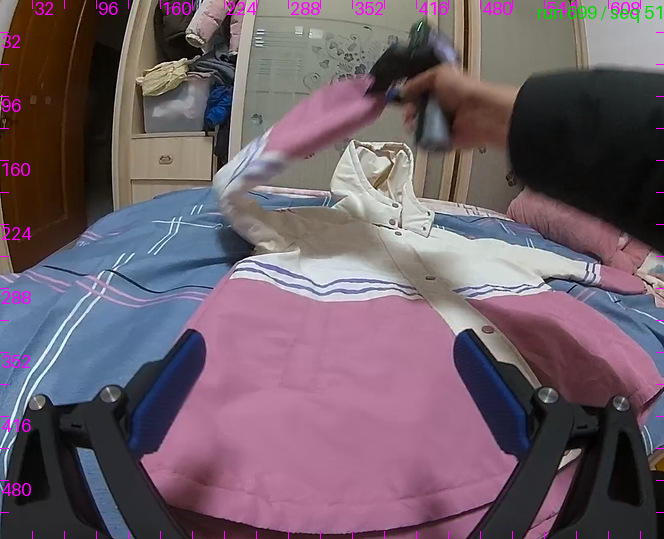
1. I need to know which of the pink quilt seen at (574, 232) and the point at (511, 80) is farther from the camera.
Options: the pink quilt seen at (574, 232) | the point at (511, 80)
the point at (511, 80)
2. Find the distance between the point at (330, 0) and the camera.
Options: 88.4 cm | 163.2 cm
88.4 cm
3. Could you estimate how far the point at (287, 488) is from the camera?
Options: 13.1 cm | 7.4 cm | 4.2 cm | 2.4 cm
13.1 cm
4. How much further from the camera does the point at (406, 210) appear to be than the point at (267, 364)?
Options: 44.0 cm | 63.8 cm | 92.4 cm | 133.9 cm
44.0 cm
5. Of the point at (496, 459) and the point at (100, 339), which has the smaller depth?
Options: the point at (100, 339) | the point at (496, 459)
the point at (496, 459)
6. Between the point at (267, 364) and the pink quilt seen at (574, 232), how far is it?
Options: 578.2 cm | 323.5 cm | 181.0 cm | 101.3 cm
101.3 cm
